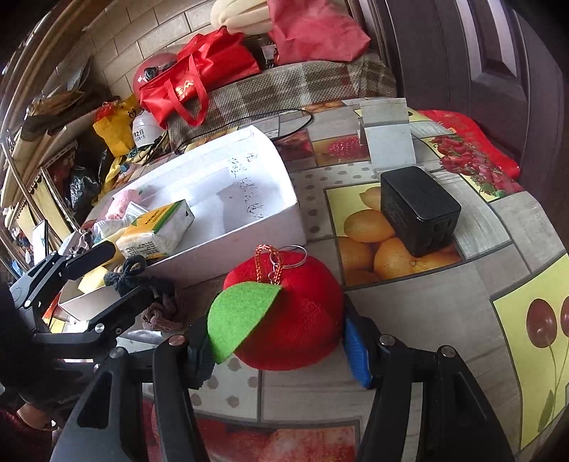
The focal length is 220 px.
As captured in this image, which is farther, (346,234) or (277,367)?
(346,234)

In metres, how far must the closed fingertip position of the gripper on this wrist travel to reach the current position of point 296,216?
0.058

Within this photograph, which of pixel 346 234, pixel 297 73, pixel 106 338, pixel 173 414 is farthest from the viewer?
pixel 297 73

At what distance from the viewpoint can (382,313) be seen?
0.393ft

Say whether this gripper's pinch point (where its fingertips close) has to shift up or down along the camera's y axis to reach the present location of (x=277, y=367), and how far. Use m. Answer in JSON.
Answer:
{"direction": "down", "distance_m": 0.025}

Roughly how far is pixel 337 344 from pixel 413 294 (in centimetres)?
6.4

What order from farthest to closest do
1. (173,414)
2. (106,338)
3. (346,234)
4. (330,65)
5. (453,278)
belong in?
(330,65) → (346,234) → (453,278) → (106,338) → (173,414)

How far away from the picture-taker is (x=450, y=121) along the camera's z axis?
0.403 metres

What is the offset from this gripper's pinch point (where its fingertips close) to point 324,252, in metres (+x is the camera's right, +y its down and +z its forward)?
(0.031, -0.027, 0.037)

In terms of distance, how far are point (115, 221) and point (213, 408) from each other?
244 millimetres

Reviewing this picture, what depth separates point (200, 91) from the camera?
474mm

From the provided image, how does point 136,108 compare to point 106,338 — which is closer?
point 106,338

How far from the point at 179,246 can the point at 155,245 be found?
0.042m

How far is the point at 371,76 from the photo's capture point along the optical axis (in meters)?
0.429

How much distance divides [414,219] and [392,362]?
95mm

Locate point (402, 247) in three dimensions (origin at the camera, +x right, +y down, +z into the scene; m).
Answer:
(0.091, 0.005, 0.148)

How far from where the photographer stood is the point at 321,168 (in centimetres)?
25.2

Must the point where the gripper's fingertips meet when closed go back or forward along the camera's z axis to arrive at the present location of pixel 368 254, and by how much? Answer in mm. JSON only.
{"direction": "forward", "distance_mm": 24}

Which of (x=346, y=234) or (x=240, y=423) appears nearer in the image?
(x=240, y=423)

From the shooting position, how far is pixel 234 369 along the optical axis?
4.65 inches

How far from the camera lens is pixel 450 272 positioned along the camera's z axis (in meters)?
0.119

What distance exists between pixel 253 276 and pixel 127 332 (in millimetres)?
158

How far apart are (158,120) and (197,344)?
771mm

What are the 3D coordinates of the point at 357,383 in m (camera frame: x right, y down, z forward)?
(0.041, 0.077, 0.095)

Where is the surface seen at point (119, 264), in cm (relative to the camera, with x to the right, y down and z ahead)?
(-17.3, 2.6, 18.6)

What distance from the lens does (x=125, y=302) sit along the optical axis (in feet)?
0.360

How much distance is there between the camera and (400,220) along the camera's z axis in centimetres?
14.3
